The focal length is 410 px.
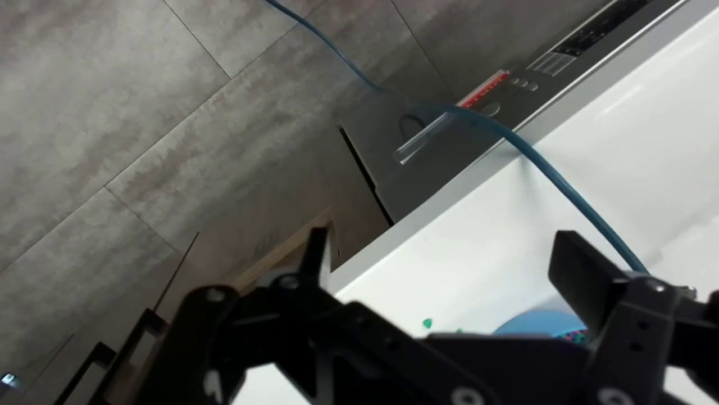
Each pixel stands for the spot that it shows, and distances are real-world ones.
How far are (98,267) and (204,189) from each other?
39.8 cm

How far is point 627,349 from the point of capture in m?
0.083

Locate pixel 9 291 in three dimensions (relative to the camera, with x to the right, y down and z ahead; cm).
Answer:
(-102.2, 25.4, 119.6)

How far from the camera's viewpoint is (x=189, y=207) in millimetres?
1178

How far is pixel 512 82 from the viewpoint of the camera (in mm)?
441

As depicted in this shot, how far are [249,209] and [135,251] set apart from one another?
475 millimetres

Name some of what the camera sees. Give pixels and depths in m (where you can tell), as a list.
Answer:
- bowl [530, 322]: 0.365 m
- teal cable [553, 175]
- green sweet [428, 323]: 0.378 m

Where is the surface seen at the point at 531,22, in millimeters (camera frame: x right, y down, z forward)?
(463, -497, 1130)

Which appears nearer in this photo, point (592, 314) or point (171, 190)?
point (592, 314)

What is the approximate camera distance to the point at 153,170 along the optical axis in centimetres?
113.0

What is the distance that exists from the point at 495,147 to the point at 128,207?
3.613ft

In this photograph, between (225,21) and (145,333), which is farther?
(225,21)

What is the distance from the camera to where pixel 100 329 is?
95.1 centimetres

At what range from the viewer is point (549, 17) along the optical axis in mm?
1130

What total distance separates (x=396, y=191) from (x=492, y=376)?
1.195 ft

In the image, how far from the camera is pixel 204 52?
1.045m

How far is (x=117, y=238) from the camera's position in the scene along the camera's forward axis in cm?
118.2

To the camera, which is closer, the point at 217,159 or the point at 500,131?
the point at 500,131
